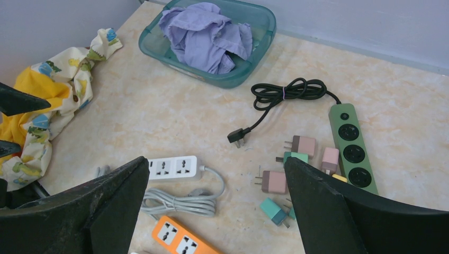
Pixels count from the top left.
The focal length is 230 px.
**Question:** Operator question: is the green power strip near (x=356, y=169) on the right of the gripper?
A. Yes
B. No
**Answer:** A.

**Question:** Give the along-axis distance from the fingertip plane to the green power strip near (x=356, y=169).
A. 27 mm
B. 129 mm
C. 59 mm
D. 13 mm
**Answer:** B.

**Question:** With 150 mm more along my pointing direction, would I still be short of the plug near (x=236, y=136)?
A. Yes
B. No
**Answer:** A.

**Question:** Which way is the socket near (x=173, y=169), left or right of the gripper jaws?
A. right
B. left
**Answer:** B.

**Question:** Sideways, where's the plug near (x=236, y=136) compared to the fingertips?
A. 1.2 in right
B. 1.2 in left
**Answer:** A.

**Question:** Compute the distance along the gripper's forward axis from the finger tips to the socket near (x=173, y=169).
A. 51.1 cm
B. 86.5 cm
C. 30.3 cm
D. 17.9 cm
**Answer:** D.

